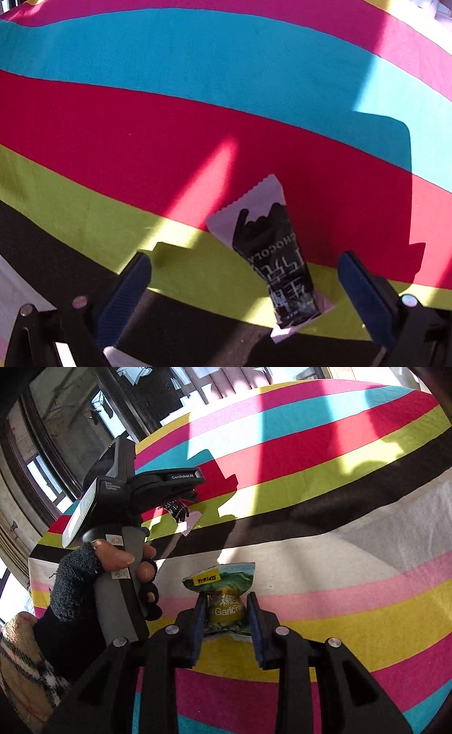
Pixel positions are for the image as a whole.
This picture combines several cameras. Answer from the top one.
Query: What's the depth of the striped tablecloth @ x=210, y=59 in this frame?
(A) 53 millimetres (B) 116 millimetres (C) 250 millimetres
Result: (B)
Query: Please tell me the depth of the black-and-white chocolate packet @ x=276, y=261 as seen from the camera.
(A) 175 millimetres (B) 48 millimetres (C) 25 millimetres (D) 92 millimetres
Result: (D)
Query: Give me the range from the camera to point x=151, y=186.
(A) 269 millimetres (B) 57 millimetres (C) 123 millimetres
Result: (C)
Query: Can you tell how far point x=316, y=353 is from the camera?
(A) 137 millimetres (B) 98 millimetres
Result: (B)
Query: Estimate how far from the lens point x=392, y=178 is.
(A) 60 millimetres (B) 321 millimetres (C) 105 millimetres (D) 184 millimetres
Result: (C)
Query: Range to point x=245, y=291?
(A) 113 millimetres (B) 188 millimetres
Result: (A)
